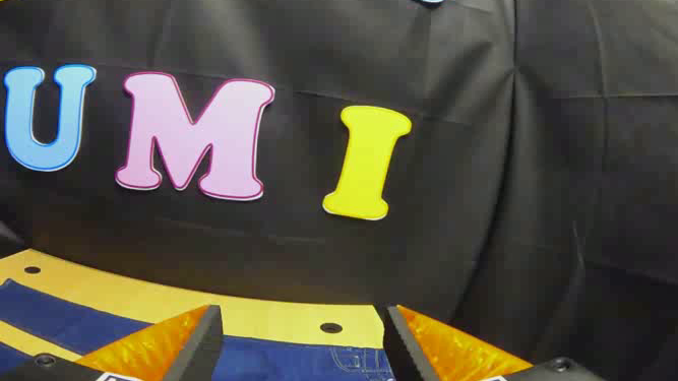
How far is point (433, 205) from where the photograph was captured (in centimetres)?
83.2

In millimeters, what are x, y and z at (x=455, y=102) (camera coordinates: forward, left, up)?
(771, -306, 250)

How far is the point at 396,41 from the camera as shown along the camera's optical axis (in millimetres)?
697

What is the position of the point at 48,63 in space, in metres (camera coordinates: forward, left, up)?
(0.500, 0.707, 0.351)

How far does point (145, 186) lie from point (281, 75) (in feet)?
1.408

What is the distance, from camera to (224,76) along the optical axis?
2.107 feet

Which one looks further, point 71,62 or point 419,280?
point 419,280

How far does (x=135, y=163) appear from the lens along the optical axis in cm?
64.0

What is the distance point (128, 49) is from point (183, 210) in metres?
0.460

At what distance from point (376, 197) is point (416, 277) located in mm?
312

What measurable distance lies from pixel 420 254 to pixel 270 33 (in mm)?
742

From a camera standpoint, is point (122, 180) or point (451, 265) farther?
point (451, 265)

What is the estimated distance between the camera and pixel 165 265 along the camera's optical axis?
0.719 m

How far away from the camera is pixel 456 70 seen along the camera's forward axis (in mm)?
743

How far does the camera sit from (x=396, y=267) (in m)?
0.863

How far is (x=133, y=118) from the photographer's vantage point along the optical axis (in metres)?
0.612

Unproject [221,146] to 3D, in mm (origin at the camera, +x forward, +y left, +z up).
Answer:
(681, 260, 109)

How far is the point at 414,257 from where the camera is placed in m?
0.865

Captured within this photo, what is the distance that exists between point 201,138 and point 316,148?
26.3cm

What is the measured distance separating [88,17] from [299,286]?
96.1 centimetres
